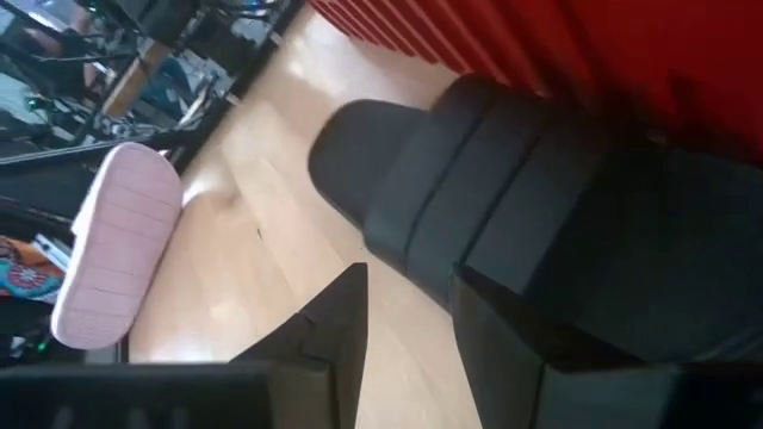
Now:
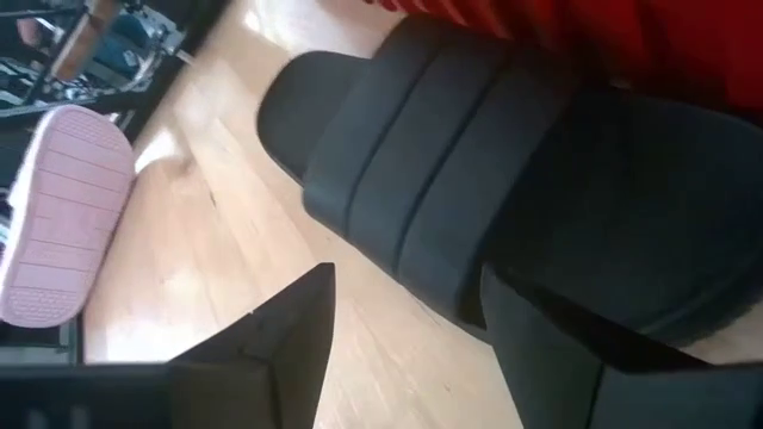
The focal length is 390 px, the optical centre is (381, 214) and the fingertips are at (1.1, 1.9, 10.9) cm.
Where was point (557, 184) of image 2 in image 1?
[599, 231]
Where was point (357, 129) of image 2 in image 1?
[416, 178]
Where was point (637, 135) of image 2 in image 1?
[672, 187]
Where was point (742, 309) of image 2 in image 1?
out of view
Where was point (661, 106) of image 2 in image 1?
[693, 161]
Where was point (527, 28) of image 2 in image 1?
[566, 86]
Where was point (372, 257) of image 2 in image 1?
[429, 293]
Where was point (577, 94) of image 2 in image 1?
[615, 151]
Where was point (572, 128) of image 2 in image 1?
[611, 181]
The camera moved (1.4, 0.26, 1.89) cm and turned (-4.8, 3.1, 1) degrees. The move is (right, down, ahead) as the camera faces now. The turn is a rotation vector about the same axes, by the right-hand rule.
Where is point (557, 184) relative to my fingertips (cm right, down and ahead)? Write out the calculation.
In image 1: (599, 231)
Lens distortion: small, but the shift is too small to rely on once the turn is undone
Depth by eye ≈ 12.4 cm
Right of the camera = (x - centre x) · depth / focal length = (557 - 381) · 12.4 / 390 = 5.6 cm
Down from the camera = (y - centre y) · depth / focal length = (184 - 214) · 12.4 / 390 = -1.0 cm
From the fingertips = (right, down, depth) - fingertips = (5.6, -1.0, 12.4) - (1.1, 1.9, 10.9) = (4.5, -2.9, 1.5) cm
If I closed now, would that point be between the fingertips? no
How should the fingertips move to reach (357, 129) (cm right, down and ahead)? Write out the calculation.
In image 1: (416, 178)
Lens distortion: small
With the camera's turn undone = (416, 178) rotated by (4.8, -3.1, -1) degrees = (394, 144)
Disparity in x = 394 - 357 = 37 px
Pixels from centre = 394 - 381 = 13 px
Depth = (focal length · move right - pixels from centre · move ahead) / disparity = (390 · 1.4 - 13 · 1.89) / 37 = (546 - 24.57) / 37 = 521.43 / 37 = 14.1 cm
Right of the camera = (x - centre x) · depth / focal length = (357 - 381) · 14.1 / 390 = -0.9 cm
Down from the camera = (y - centre y) · depth / focal length = (129 - 214) · 14.1 / 390 = -3.1 cm
From the fingertips = (right, down, depth) - fingertips = (-0.9, -3.1, 14.1) - (1.1, 1.9, 10.9) = (-2.0, -5.0, 3.2) cm
If I closed now, would that point be between the fingertips? no
